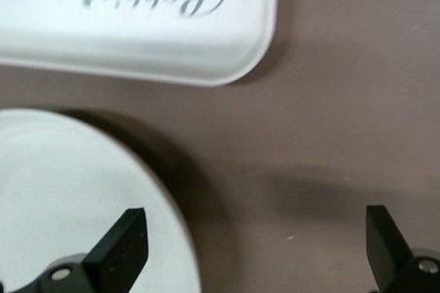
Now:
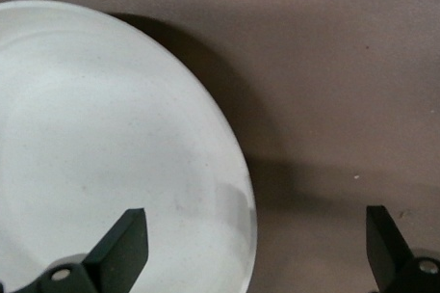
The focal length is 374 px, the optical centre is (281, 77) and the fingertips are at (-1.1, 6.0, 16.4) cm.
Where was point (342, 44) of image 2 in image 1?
[267, 125]
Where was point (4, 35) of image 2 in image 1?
out of view
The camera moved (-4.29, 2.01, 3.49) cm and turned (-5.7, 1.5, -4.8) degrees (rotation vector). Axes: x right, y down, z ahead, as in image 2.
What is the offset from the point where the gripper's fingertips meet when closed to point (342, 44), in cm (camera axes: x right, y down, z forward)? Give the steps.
Same point in image 1: (267, 125)
Lens distortion: small
Without the rotation = (267, 125) rotated by (5.7, -1.5, 4.8) degrees = (255, 86)
Disparity in x = 255 − 342 = -87 px
Pixels from centre = 255 − 281 = -26 px
Depth = (focal length × move right − pixels from centre × move ahead) ÷ disparity = (374 × (-4.29) − (-26) × 3.49) ÷ (-87) = (-1604.46 − (-90.74)) ÷ (-87) = -1513.72 ÷ (-87) = 17.4 cm
Right of the camera = (x − centre x) × depth ÷ focal length = (342 − 281) × 17.4 ÷ 374 = 2.8 cm
Down from the camera = (y − centre y) × depth ÷ focal length = (44 − 77) × 17.4 ÷ 374 = -1.5 cm
From the fingertips = (right, down, depth) − fingertips = (2.8, -1.5, 17.4) − (-1.1, 6.0, 16.4) = (3.9, -7.5, 1.0) cm
Between the fingers? no
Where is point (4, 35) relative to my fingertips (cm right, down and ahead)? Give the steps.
Same point in image 1: out of view, so can't triangulate
Depth ≈ 18.0 cm
Right of the camera ≈ -13.5 cm
Down from the camera ≈ -2.1 cm
From the fingertips = (right, down, depth) − fingertips = (-13.5, -2.1, 18.0) − (-1.1, 6.0, 16.4) = (-12.4, -8.1, 1.6) cm
Between the fingers? no
